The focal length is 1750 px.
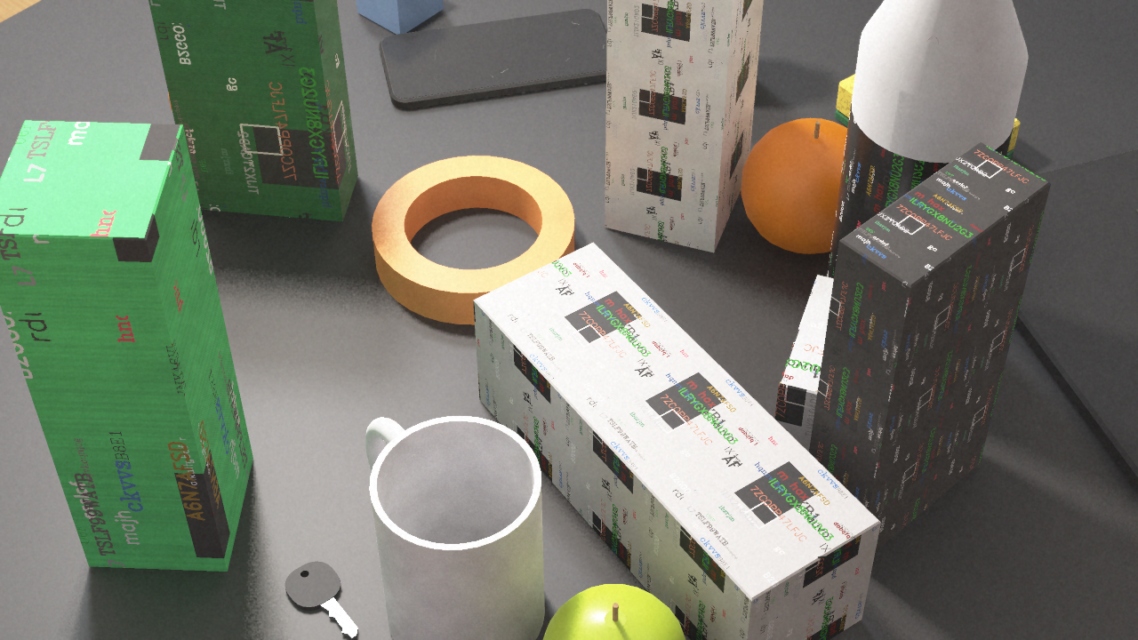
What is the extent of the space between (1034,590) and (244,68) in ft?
1.570

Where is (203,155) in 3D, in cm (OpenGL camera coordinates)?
(-20.3, 9.2, -97.1)

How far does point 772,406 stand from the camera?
0.895 metres

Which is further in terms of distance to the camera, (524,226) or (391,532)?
(524,226)

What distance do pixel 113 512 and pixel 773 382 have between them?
33.7cm

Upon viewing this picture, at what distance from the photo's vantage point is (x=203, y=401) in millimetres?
767

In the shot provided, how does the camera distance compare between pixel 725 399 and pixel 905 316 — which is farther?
pixel 725 399

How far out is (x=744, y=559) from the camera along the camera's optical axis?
2.418ft

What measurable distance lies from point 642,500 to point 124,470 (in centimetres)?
23.0

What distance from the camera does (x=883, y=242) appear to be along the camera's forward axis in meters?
0.710

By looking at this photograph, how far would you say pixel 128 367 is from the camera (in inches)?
28.50

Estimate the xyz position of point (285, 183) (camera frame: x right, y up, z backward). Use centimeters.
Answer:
(-15.8, 7.6, -97.8)

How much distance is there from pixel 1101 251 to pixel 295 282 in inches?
17.39

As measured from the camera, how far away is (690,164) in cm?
93.5

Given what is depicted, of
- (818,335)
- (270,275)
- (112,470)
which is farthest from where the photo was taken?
(270,275)

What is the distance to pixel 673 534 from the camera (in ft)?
2.501

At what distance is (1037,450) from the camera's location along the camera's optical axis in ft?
2.868
